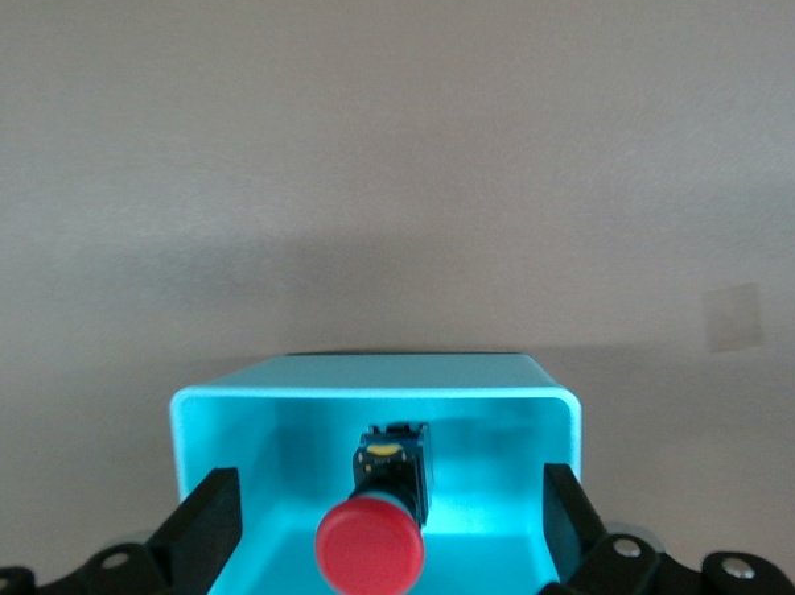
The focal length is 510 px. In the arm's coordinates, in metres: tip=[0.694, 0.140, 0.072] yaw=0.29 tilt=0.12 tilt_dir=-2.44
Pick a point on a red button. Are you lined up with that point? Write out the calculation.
Red button: at (371, 545)
Going straight down, the gripper lands at: (423, 391)
Offset right in the image ≈ -0.009 m
Offset up in the image ≈ -0.027 m
Image right, in the arm's axes = (cos(yaw), sin(yaw)) = (cos(0.29), sin(0.29)) = (0.958, 0.286)
Image up, in the arm's axes = (-sin(yaw), cos(yaw)) = (-0.286, 0.958)
Move = offset right · image right + offset up · image up = -0.009 · (0.958, 0.286) + (-0.027) · (-0.286, 0.958) = (-0.001, -0.028) m
Target = tip + move = (0.694, 0.140) + (-0.001, -0.028) = (0.693, 0.112) m
Distance to move = √((-0.001)² + (-0.028)²) = 0.028 m
Lined up (within 0.02 m)? 0.028 ≥ 0.02, so no
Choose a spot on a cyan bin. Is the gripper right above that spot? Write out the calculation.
Cyan bin: at (377, 375)
Going straight down, the gripper lands at: (423, 391)
Offset right in the image ≈ -0.012 m
Offset up in the image ≈ 0.023 m
Image right, in the arm's axes = (cos(yaw), sin(yaw)) = (cos(0.29), sin(0.29)) = (0.958, 0.286)
Image up, in the arm's axes = (-sin(yaw), cos(yaw)) = (-0.286, 0.958)
Move = offset right · image right + offset up · image up = -0.012 · (0.958, 0.286) + 0.023 · (-0.286, 0.958) = (-0.018, 0.019) m
Target = tip + move = (0.694, 0.140) + (-0.018, 0.019) = (0.676, 0.159) m
Distance to move = √((-0.018)² + 0.019²) = 0.026 m
Lined up (within 0.02 m)? 0.026 ≥ 0.02, so no
